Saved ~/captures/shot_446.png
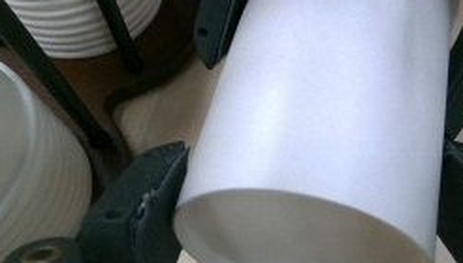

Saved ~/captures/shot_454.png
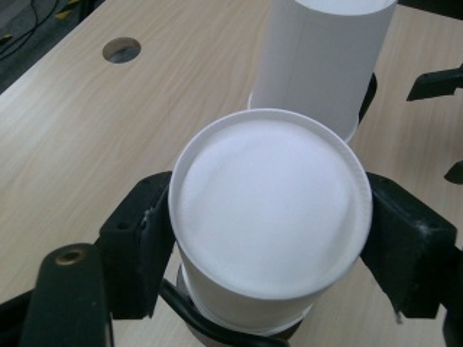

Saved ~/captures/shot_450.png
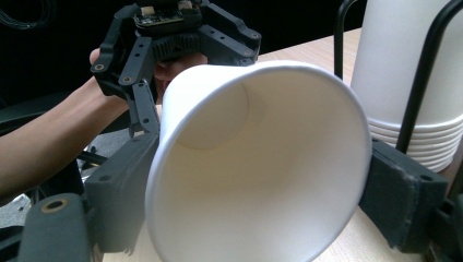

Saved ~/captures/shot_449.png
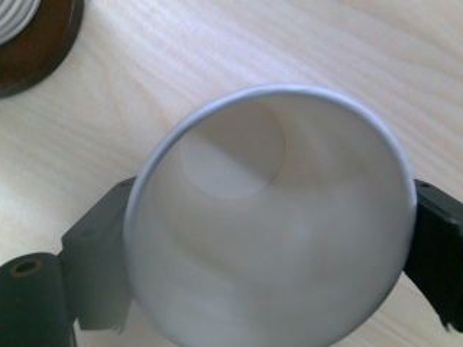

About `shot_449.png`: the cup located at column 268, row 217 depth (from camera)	11.8 cm
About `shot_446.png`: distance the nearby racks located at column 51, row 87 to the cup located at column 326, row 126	10.0 cm
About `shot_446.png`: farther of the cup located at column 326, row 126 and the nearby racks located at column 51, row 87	The nearby racks
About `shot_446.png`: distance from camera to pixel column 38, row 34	18.0 cm
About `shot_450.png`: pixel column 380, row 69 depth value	14.6 cm
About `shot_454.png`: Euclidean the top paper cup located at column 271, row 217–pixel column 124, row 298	4.0 cm
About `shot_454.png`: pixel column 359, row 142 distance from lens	33.1 cm
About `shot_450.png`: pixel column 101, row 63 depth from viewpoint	14.1 cm
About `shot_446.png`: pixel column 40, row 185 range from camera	13.0 cm
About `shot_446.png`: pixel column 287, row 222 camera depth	7.0 cm
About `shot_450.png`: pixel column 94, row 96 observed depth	26.9 cm
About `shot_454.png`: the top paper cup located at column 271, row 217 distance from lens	8.1 cm
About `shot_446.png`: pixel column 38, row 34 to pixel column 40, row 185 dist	7.9 cm
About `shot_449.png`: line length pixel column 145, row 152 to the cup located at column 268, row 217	7.9 cm
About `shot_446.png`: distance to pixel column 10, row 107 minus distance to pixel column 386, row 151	5.4 cm
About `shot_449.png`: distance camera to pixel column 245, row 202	13.4 cm
